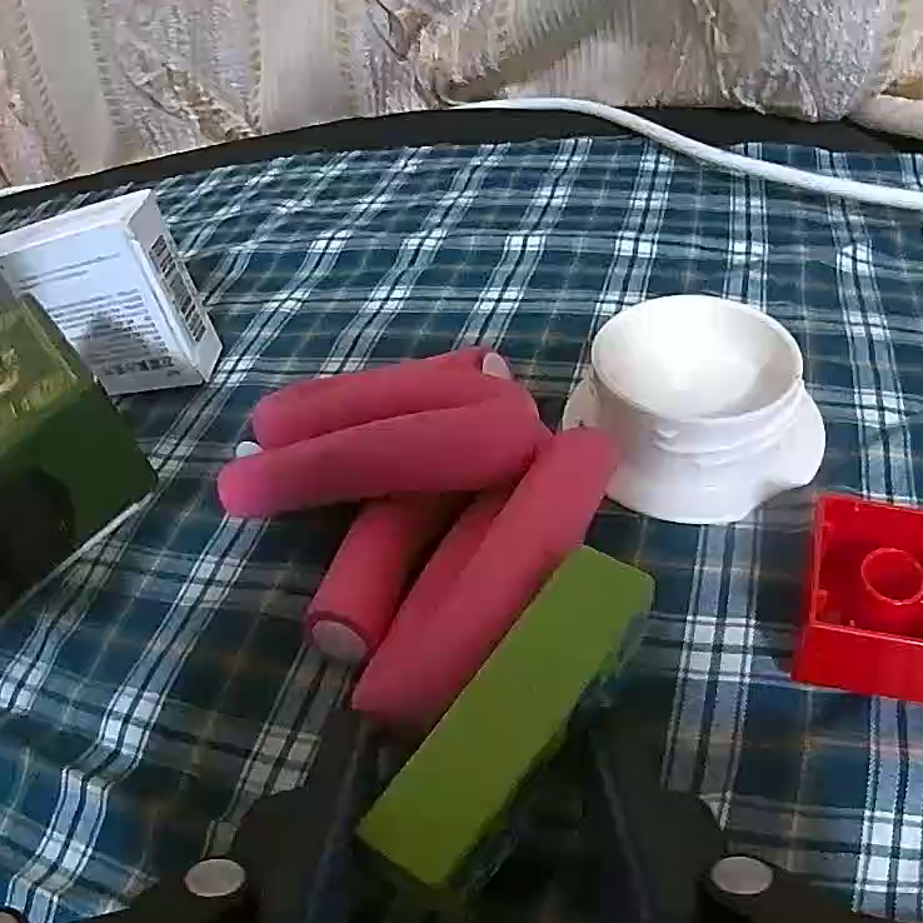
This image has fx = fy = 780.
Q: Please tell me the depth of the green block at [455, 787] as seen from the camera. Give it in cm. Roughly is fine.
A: Roughly 10 centimeters from the viewpoint.
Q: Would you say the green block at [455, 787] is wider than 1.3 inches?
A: nope
